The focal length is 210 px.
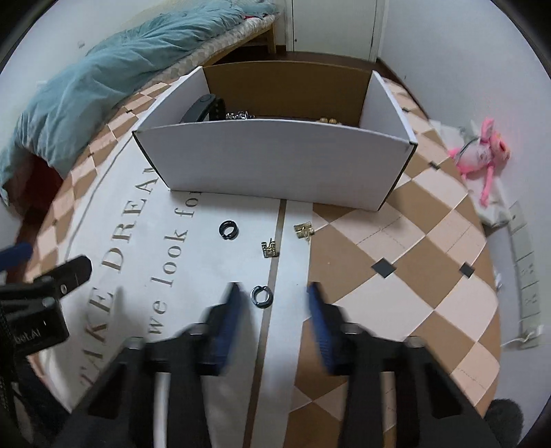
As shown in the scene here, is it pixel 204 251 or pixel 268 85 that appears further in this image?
pixel 268 85

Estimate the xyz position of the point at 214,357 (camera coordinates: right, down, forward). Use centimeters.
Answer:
(-2.2, 4.6, 6.7)

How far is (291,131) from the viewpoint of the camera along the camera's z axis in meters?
0.101

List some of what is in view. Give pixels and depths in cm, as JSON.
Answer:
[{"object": "box", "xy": [276, 162], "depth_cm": 12.5}]

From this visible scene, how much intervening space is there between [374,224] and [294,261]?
0.220ft

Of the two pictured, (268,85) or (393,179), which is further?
(268,85)

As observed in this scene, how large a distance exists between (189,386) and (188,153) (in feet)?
0.425

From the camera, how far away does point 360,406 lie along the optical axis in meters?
0.041

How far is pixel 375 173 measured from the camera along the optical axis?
0.116 meters

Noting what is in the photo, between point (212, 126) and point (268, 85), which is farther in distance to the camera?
point (268, 85)

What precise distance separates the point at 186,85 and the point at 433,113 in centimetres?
125.6

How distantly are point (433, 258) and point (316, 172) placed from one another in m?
0.111

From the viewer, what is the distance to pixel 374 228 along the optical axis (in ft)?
0.473

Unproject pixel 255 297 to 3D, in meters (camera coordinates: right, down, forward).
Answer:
(-0.011, 0.039, 0.127)

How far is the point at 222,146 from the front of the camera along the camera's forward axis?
0.118 meters

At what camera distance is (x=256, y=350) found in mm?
112

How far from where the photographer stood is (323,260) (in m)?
0.136

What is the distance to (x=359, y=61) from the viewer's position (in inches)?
56.13
